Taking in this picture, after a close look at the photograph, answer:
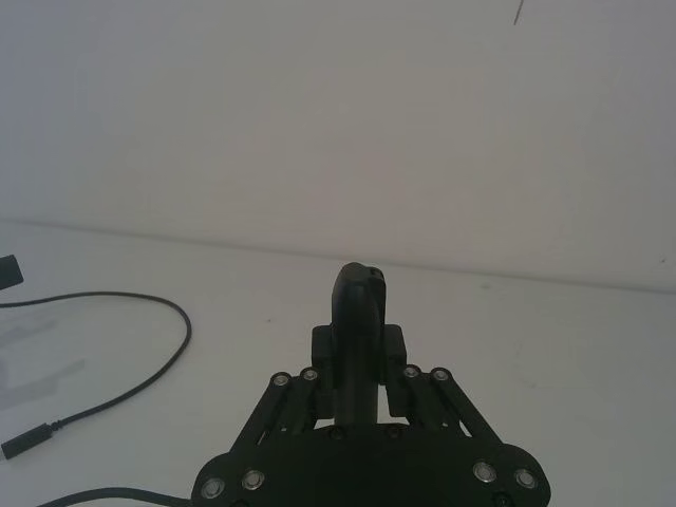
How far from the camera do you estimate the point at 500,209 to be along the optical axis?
1.669 ft

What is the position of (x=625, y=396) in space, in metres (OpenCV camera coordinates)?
(0.242, 0.121, 0.348)

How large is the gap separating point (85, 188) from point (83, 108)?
120 mm

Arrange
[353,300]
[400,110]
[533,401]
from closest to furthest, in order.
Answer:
[353,300] → [533,401] → [400,110]

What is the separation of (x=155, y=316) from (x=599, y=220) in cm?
51.8

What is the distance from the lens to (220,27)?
0.477m

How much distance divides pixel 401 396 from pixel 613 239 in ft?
1.556

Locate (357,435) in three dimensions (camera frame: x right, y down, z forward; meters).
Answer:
(0.005, 0.049, 0.112)

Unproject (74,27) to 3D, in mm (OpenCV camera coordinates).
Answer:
(-325, -277, 508)

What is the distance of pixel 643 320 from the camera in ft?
1.473

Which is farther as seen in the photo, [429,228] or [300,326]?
[429,228]

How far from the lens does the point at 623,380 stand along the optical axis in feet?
1.196

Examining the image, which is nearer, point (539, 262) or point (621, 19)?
point (621, 19)

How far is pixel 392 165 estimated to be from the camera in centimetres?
51.0

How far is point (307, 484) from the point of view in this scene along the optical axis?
9.7 cm

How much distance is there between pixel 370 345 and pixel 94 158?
0.588 metres

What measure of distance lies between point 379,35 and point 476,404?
0.382 meters

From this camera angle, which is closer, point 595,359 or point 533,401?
point 533,401

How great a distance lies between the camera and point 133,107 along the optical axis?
1.775 ft

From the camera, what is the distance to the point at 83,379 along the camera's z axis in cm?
35.5

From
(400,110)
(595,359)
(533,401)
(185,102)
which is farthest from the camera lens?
(185,102)

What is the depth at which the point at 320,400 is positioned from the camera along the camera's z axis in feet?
0.482

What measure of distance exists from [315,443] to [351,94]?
44.0 cm
